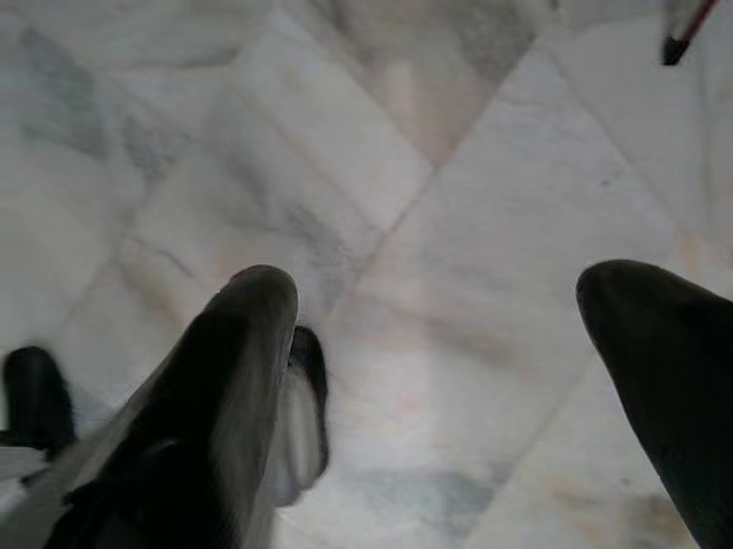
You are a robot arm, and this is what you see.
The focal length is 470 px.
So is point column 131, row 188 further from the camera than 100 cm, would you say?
Nope
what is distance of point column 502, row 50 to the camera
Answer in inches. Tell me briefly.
Measured from the camera, point column 502, row 50 is 24.5 in away.
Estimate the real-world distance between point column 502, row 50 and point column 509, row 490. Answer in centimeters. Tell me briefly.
distance from point column 502, row 50 to point column 509, row 490 is roughly 58.6 cm
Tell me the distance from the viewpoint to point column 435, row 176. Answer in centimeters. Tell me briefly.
The distance between the lens and point column 435, row 176 is 61.6 cm.
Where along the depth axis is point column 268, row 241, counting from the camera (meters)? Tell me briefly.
The camera is separated from point column 268, row 241 by 0.604 m.
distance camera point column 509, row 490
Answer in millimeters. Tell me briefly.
Along the camera's viewing axis, point column 509, row 490 is 615 mm out.
